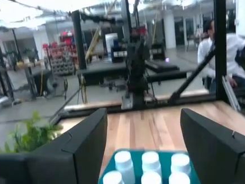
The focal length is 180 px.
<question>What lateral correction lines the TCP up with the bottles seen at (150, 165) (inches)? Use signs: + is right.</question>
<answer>1.3</answer>
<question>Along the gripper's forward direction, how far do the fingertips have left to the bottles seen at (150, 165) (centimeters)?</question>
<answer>18.9</answer>
